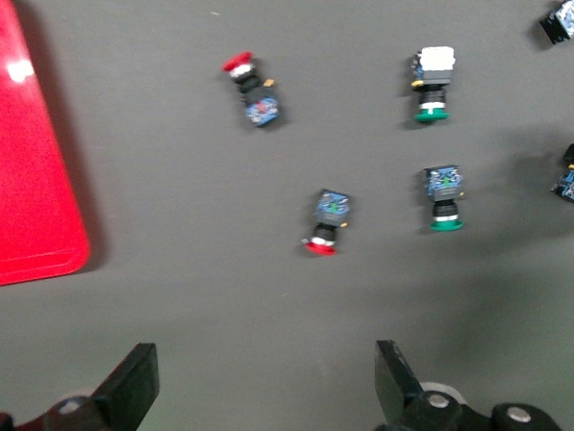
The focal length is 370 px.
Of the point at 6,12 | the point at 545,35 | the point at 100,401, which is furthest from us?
the point at 545,35

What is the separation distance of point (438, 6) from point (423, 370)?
1.545 ft

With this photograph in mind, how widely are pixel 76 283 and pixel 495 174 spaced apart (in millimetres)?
562

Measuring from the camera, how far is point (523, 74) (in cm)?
44.1

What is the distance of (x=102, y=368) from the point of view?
0.520 metres

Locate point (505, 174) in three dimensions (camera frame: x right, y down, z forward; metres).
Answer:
(0.275, -0.051, 0.465)

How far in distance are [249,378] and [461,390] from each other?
307 mm

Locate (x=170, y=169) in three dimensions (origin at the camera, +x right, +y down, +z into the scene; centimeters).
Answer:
(-14.4, -5.6, 46.5)

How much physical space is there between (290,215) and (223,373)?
0.248 metres

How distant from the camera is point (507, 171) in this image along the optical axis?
464 mm

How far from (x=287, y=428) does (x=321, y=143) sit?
0.413 metres

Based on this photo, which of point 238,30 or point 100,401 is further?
point 238,30

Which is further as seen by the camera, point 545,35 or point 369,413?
point 369,413

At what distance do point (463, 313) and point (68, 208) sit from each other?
0.531 m

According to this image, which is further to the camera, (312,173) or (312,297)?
(312,297)

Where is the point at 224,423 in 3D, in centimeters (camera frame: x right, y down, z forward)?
(-9.2, 30.7, 53.9)

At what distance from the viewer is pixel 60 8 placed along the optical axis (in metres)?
0.427

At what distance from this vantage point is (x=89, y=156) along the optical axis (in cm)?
46.0

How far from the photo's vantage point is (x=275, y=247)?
48.4 centimetres

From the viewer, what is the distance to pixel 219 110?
17.72 inches

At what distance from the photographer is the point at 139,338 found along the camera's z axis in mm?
510

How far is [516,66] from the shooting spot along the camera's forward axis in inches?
17.28

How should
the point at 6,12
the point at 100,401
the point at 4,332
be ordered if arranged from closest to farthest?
the point at 100,401
the point at 6,12
the point at 4,332
